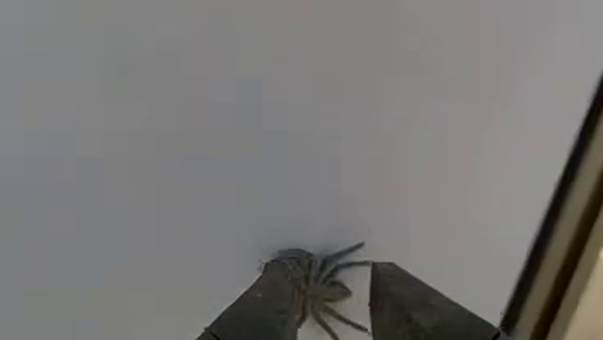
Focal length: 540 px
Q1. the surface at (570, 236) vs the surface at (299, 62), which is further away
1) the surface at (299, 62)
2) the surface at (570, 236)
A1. 2)

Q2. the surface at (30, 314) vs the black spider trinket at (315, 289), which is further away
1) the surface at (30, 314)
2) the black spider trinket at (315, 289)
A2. 2)

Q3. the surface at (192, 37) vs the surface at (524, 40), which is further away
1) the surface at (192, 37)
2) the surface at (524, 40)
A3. 2)

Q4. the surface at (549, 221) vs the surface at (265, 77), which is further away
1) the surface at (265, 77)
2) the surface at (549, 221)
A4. 2)

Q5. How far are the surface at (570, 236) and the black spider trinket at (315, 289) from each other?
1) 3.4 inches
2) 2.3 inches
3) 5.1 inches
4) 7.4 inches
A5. 1)

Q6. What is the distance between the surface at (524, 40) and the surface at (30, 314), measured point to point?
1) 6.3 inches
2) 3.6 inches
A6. 1)

